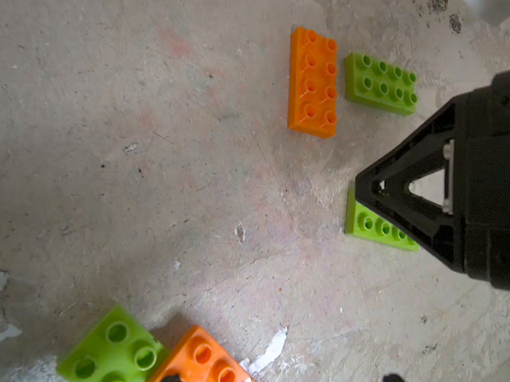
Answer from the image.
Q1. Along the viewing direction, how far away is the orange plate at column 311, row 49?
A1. Approx. 22.2 cm

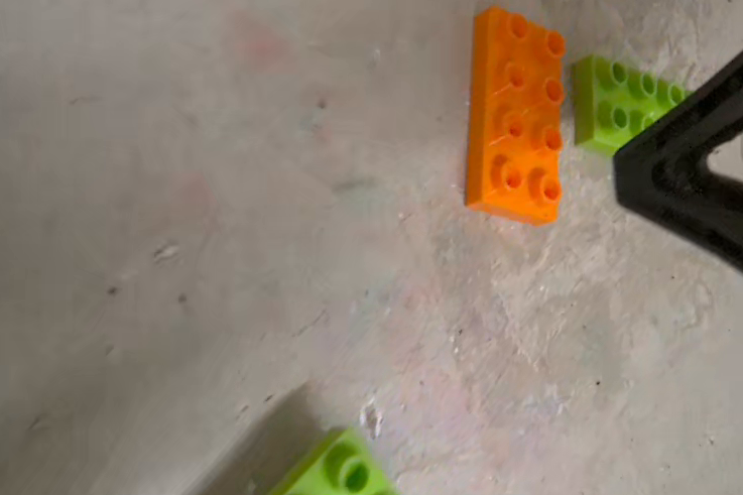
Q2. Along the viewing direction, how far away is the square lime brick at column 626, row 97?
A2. Approx. 25.5 cm

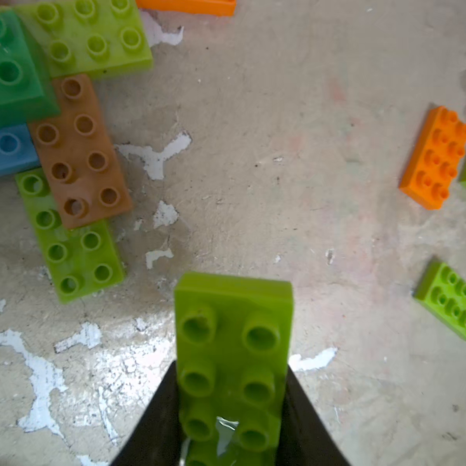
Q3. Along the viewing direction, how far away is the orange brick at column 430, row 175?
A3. Approx. 18.1 cm

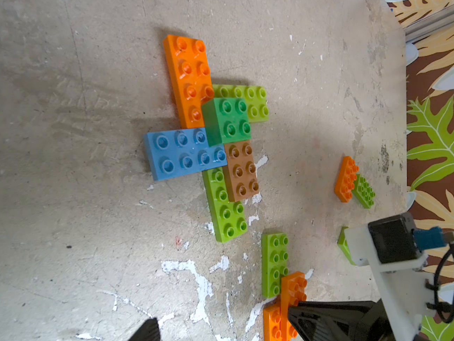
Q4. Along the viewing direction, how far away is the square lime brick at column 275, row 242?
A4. Approx. 25.8 cm

